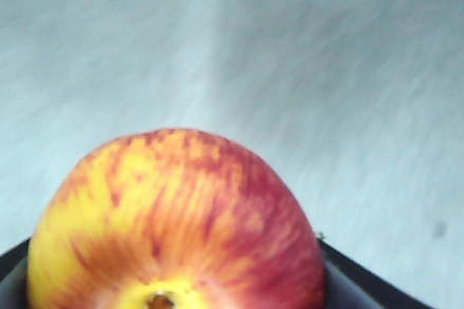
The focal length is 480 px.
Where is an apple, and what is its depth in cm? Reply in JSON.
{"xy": [174, 260], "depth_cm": 9.4}
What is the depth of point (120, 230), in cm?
9.3
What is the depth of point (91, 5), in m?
0.23
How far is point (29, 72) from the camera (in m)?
0.24
